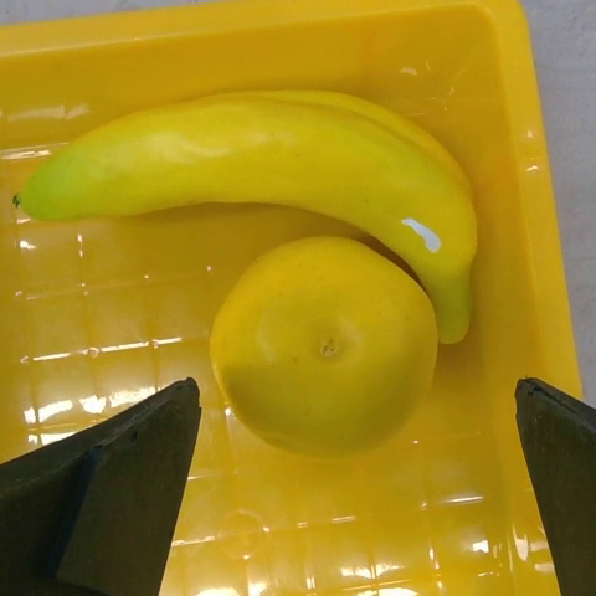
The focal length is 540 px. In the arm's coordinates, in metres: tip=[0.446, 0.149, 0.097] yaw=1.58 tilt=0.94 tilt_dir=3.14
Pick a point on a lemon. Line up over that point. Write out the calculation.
Lemon: at (325, 329)
Spot straight below the gripper: (356, 399)
Error right in the image ≈ -0.009 m
Error up in the image ≈ 0.020 m
Image right, in the arm's axes = (cos(yaw), sin(yaw)) = (cos(1.58), sin(1.58)) = (-0.009, 1.000)
Image up, in the arm's axes = (-sin(yaw), cos(yaw)) = (-1.000, -0.009)
Move = error right * image right + error up * image up = -0.009 * (-0.009, 1.000) + 0.020 * (-1.000, -0.009) = (-0.020, -0.009) m
Goal = tip + move = (0.446, 0.149) + (-0.020, -0.009) = (0.426, 0.140) m
Distance to move = sqrt((-0.020)^2 + (-0.009)^2) = 0.022 m
Lined up to begin with (within 0.02 m)? 0.022 >= 0.02, so no
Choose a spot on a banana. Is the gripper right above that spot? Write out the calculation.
Banana: at (316, 152)
Spot straight below the gripper: (356, 399)
Error right in the image ≈ -0.011 m
Error up in the image ≈ 0.073 m
Image right, in the arm's axes = (cos(yaw), sin(yaw)) = (cos(1.58), sin(1.58)) = (-0.009, 1.000)
Image up, in the arm's axes = (-sin(yaw), cos(yaw)) = (-1.000, -0.009)
Move = error right * image right + error up * image up = -0.011 * (-0.009, 1.000) + 0.073 * (-1.000, -0.009) = (-0.073, -0.012) m
Goal = tip + move = (0.446, 0.149) + (-0.073, -0.012) = (0.373, 0.137) m
Distance to move = sqrt((-0.073)^2 + (-0.012)^2) = 0.074 m
Lined up (within 0.02 m)? 0.074 >= 0.02, so no
